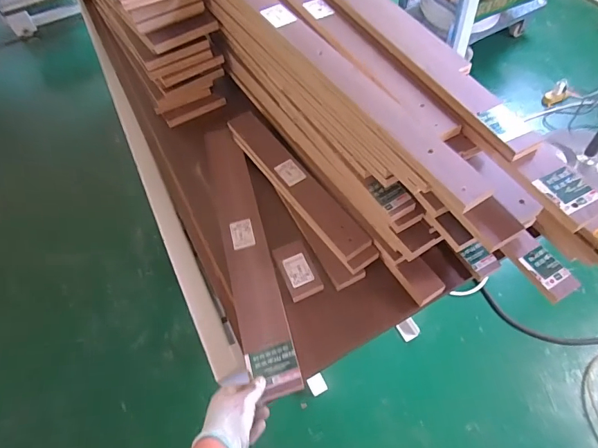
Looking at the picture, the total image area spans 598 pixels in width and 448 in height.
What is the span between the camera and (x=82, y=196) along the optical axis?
1.674m

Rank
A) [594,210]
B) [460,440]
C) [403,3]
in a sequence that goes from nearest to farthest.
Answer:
[594,210]
[460,440]
[403,3]

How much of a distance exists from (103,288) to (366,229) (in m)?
1.239

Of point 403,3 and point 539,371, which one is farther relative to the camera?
point 403,3

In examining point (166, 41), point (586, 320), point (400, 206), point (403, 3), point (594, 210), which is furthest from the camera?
point (403, 3)

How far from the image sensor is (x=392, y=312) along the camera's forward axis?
69.3cm

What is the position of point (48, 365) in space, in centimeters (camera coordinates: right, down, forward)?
(-84.9, 48.2, 146.7)

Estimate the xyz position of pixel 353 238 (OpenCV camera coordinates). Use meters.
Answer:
(0.100, 0.026, 0.733)

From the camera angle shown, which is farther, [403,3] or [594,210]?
[403,3]

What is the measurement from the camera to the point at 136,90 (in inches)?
44.10

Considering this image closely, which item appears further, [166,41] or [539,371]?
[539,371]

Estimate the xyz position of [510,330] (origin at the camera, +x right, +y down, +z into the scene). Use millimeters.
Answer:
(781, 395, 1436)

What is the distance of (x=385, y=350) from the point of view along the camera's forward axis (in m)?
1.410

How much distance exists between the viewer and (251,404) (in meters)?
0.563

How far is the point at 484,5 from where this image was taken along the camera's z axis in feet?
6.939

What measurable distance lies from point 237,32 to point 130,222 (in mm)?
1069

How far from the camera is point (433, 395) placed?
1.322 m

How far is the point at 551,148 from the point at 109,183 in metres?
2.089

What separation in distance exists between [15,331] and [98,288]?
31.0 cm

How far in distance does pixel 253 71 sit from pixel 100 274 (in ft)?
3.583

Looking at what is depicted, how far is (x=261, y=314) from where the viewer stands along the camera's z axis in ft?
2.292

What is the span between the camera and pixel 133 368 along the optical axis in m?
1.463

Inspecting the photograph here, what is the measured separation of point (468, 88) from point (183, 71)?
66.8cm
